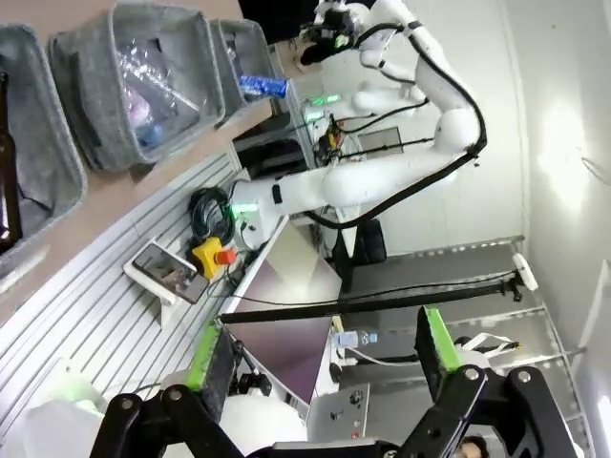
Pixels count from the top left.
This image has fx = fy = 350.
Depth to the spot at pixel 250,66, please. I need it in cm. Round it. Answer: 89 cm
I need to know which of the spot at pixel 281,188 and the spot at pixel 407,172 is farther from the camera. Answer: The spot at pixel 281,188
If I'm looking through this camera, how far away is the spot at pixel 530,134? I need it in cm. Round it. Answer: 286 cm
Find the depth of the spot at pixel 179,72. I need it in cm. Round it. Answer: 56 cm
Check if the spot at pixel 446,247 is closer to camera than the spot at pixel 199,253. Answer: No
